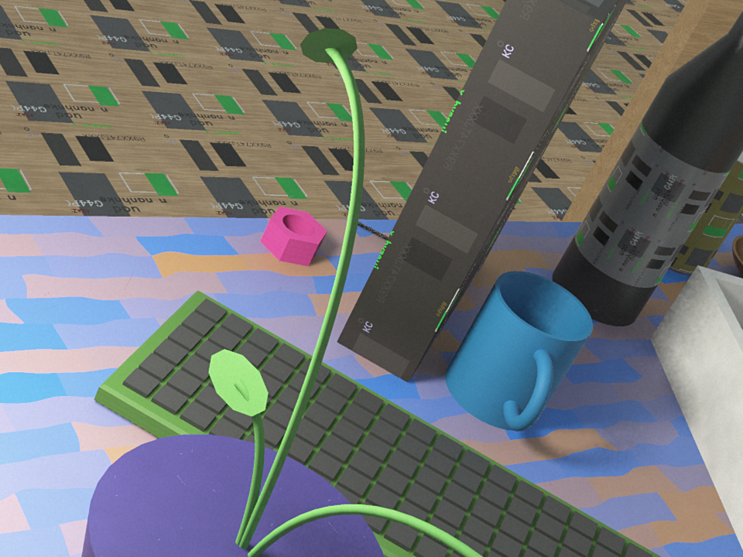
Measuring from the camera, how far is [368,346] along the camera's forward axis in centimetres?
94.5

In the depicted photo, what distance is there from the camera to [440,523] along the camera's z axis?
81.9 cm

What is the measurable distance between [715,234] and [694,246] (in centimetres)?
2.0

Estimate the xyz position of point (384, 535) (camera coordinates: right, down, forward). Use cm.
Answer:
(0.7, 14.4, 79.6)

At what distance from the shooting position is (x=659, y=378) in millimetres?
1082

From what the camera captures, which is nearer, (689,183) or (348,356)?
(348,356)

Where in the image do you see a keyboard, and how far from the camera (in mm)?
(350, 443), 846 mm

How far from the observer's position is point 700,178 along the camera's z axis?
104.3cm

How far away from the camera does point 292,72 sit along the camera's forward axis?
3.37 meters

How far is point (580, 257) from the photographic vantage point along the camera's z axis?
1106mm

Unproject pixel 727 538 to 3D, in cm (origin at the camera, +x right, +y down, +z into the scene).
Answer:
(23.8, 17.3, 95.1)

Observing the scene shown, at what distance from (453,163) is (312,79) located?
2.55 metres

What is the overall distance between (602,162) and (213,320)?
5.801ft

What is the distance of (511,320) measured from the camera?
2.988 ft

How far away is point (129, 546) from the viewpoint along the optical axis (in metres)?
0.57

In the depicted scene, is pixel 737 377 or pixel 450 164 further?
pixel 737 377

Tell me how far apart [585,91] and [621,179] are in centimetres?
301.0

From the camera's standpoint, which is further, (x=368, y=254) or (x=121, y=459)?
(x=368, y=254)
